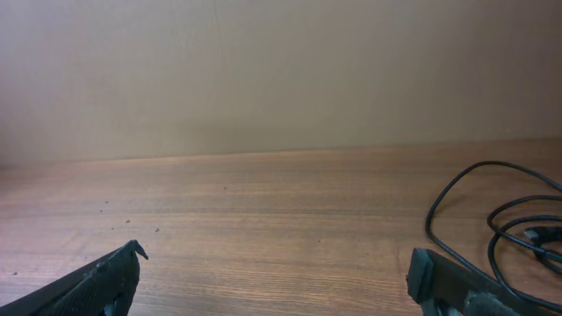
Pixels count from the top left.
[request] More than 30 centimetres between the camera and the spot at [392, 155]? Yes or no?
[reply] yes
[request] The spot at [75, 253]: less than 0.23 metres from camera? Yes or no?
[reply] no
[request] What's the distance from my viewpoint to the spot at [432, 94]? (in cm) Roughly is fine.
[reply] 54
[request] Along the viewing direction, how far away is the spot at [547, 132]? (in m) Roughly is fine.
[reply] 0.53
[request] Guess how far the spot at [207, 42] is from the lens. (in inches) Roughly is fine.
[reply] 23
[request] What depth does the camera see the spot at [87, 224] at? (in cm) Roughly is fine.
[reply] 48
